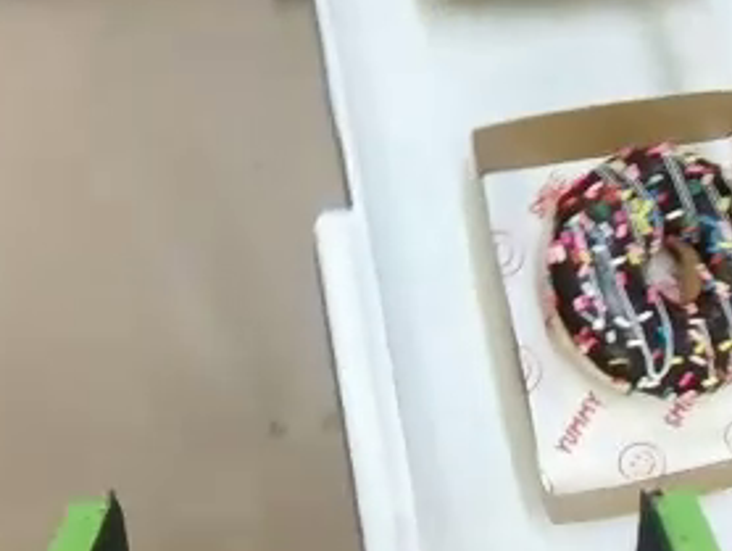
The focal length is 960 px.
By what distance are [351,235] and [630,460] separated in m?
0.116

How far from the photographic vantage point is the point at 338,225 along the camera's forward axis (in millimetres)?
316

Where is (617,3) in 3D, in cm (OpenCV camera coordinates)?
(9.4, -10.0, 33.9)

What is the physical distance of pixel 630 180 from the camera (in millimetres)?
307

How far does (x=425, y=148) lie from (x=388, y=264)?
0.043m

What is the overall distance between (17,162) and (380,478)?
16.9cm

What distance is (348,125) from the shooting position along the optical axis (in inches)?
13.08

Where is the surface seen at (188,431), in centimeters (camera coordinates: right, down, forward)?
(-5.9, 5.2, 31.6)

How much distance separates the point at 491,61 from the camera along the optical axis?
1.104 feet

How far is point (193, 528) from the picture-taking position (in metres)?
0.309

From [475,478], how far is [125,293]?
0.134 m

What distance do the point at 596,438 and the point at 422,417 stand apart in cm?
5.8

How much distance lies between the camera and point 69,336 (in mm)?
318

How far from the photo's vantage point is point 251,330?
324 mm

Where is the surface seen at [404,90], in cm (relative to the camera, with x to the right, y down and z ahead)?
(1.4, -6.5, 33.7)

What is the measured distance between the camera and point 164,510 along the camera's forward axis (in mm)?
309

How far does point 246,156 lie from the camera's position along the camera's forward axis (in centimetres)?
33.4

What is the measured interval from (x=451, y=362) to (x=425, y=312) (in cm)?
1.9
